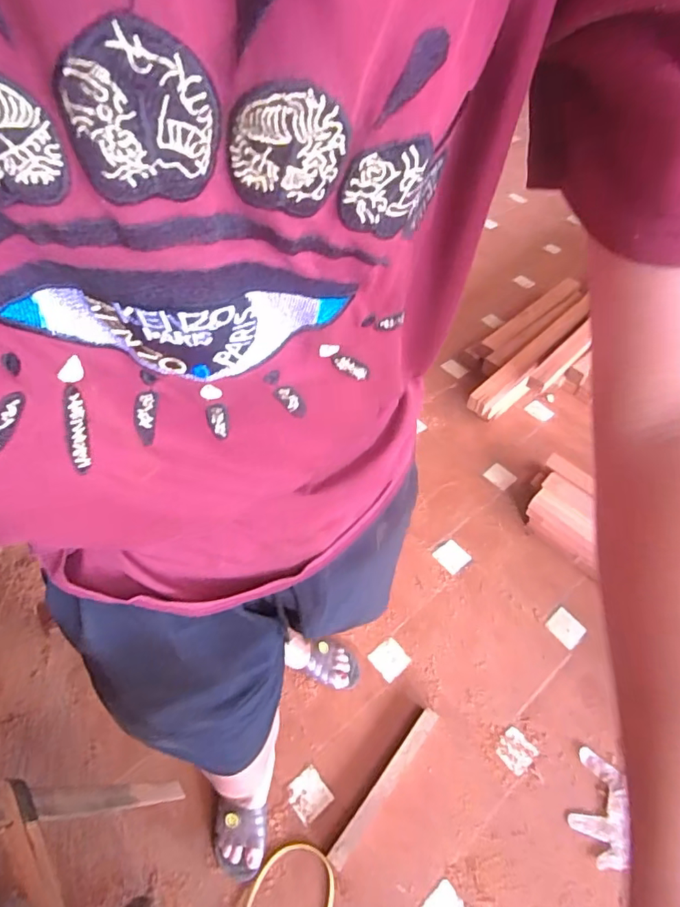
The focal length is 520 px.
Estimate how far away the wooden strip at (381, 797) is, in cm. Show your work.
Edges: (432, 710), (332, 865)
Real size ≈ 36.6 cm
Size in the image = √((432 - 332)² + (865 - 710)²) = 184 px
Depth = focal length × real size / size in the image = 520 × 36.6 / 184 = 103.4 cm
